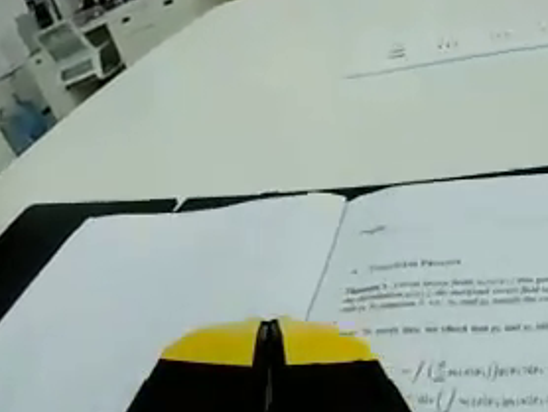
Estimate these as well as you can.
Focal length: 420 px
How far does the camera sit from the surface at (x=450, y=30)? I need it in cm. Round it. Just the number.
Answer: 30
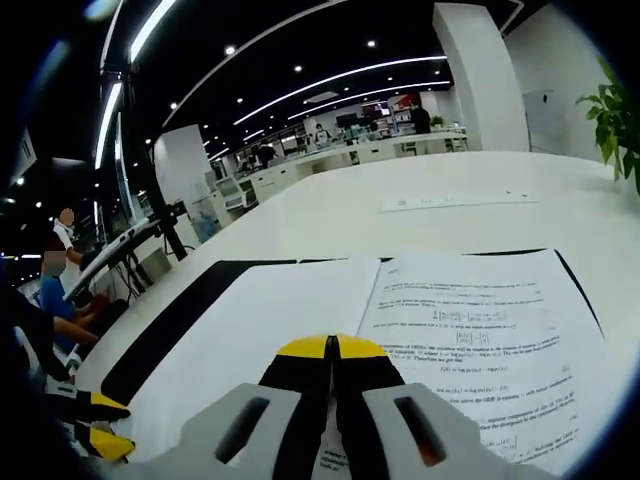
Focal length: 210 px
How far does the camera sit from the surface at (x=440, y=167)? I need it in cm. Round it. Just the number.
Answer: 52
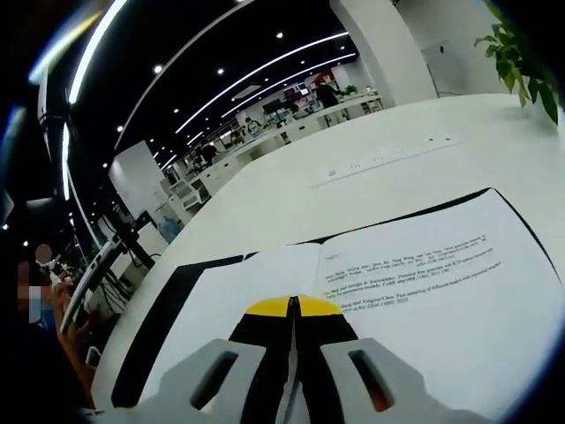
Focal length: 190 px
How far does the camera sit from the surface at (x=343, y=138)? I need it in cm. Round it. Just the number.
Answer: 51
